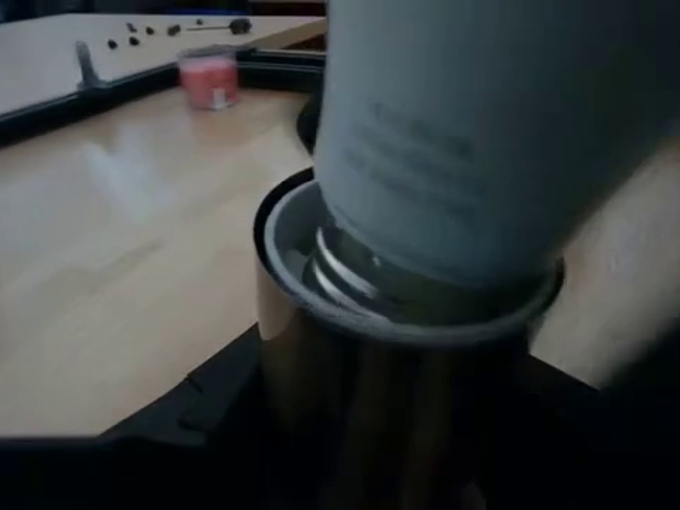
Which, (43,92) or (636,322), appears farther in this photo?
(43,92)

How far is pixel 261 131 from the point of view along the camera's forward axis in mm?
328

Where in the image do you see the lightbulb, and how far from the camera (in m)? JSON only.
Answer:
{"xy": [500, 129], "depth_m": 0.046}

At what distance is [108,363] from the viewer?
0.146m

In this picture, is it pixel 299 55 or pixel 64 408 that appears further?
pixel 299 55

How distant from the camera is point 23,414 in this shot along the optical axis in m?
0.130

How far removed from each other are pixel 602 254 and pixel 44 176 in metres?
0.310

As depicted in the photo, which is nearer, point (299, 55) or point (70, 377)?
point (70, 377)

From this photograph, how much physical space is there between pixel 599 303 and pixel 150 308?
16.1 cm

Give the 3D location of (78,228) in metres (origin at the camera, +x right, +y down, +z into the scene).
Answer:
(-0.130, -0.013, 0.222)

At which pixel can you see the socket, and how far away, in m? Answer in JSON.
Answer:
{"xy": [394, 326], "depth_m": 0.058}

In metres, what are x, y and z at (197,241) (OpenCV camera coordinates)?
(-0.065, -0.006, 0.207)

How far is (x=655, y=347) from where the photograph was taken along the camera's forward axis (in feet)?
0.474

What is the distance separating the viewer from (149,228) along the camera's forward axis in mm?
219

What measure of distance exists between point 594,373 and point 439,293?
10.2cm

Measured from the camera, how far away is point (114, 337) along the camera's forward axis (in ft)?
0.511

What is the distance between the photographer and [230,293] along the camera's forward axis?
0.174m

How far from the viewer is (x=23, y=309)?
0.170m

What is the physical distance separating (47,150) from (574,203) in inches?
14.22
